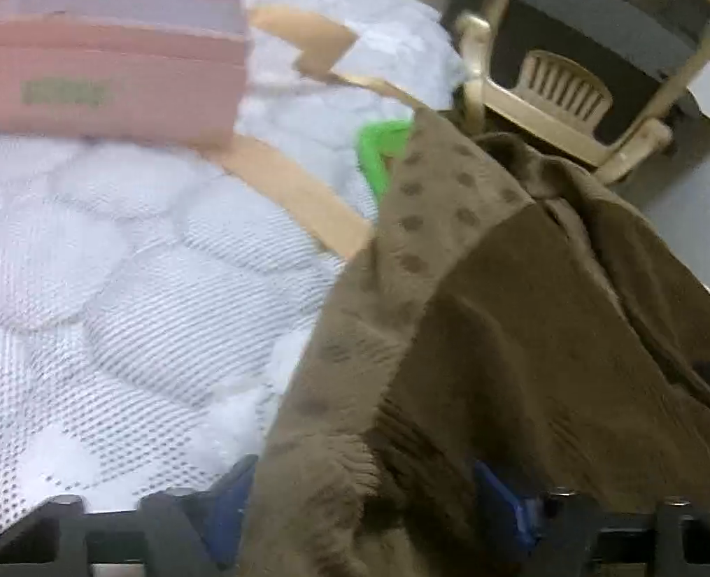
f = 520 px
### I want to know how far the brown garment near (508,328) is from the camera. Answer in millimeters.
Roughly 171 mm

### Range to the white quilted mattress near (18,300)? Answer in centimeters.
Roughly 16.4 cm

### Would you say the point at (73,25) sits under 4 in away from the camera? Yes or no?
No

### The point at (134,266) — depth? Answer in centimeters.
Roughly 19.5 cm

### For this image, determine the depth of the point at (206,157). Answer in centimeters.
Roughly 26.5 cm

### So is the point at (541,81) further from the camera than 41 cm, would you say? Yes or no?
Yes

